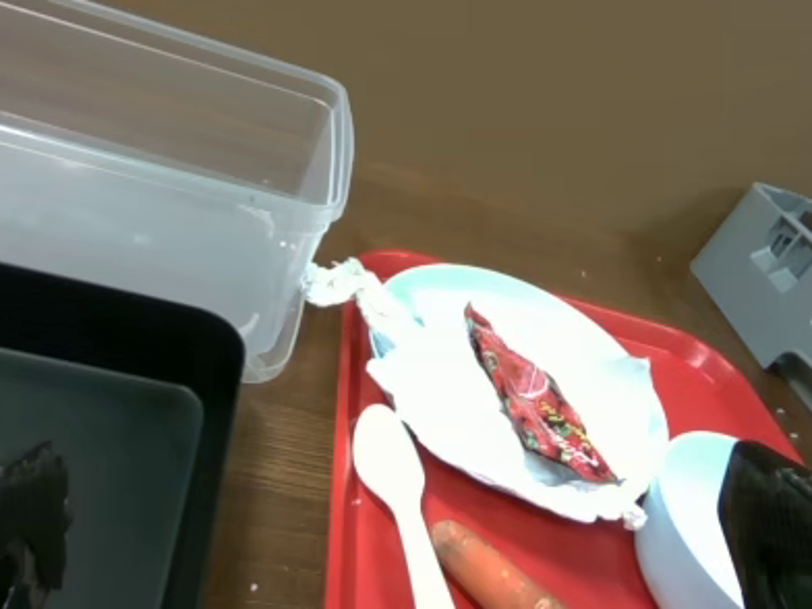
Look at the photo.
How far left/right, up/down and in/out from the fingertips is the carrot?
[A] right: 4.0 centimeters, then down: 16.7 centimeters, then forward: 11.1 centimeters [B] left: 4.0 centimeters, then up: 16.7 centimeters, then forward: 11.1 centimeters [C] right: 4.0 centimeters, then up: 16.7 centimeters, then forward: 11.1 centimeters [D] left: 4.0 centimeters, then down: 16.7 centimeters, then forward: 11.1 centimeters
A

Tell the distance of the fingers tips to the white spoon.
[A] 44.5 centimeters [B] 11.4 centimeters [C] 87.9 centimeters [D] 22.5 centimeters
D

